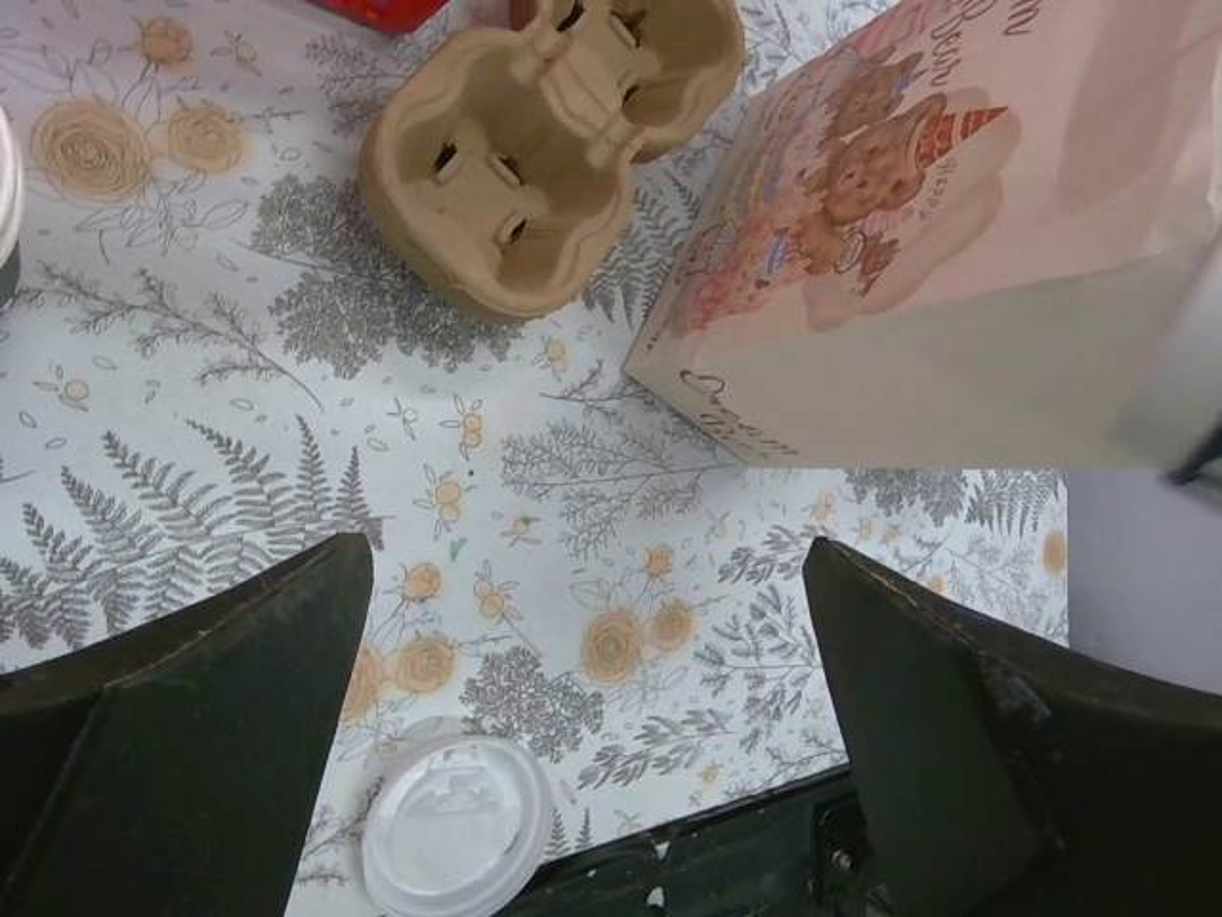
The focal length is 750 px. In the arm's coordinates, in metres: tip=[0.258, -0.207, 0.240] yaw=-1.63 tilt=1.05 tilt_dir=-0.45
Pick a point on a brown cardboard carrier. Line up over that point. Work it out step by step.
Brown cardboard carrier: pixel (506, 144)
Where the gripper would land: (317, 526)
Gap right in the picture ≈ 0.069 m
Gap up in the picture ≈ 0.175 m
Picture right, in the arm's axes = (cos(yaw), sin(yaw)) = (cos(-1.63), sin(-1.63)) = (-0.059, -0.998)
Picture up, in the arm's axes = (-sin(yaw), cos(yaw)) = (0.998, -0.059)
Move = gap right × picture right + gap up × picture up = 0.069 × (-0.059, -0.998) + 0.175 × (0.998, -0.059) = (0.171, -0.079) m
New position = tip + move = (0.258, -0.207) + (0.171, -0.079) = (0.429, -0.286) m
Length of the move = √(0.171² + (-0.079)²) = 0.188 m
Lined up before moving (within 0.02 m)? 0.188 ≥ 0.02, so no
